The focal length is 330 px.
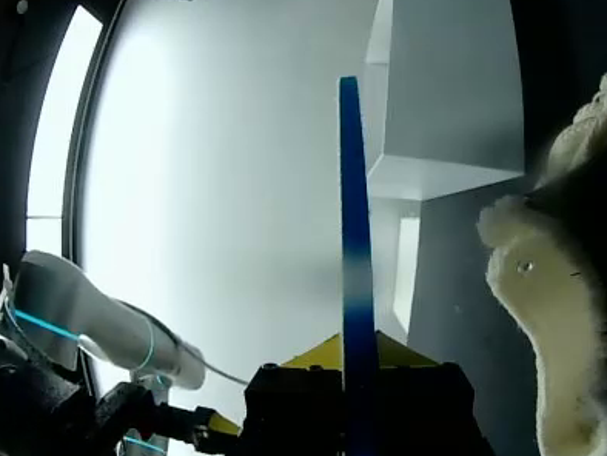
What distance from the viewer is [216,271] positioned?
5.430 ft

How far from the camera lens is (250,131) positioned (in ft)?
5.197

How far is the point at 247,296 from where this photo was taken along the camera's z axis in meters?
1.645

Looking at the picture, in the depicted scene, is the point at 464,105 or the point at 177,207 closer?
the point at 464,105

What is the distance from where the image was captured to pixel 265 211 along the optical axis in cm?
160.6

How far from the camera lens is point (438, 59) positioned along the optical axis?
254 mm

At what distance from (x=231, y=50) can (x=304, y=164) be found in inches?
30.39

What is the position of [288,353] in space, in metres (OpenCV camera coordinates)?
(-0.095, 0.661, 1.638)

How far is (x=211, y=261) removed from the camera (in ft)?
5.426

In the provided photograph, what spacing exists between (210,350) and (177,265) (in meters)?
0.497

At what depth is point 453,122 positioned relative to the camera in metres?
0.255

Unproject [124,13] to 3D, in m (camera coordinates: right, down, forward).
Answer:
(-1.351, -1.453, 1.656)

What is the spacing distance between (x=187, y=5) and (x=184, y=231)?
4.516 feet

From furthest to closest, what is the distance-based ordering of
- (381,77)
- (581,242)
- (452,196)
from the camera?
1. (381,77)
2. (452,196)
3. (581,242)

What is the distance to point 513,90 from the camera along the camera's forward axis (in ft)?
0.822

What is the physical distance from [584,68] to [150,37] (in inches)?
85.70

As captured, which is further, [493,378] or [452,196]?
[452,196]
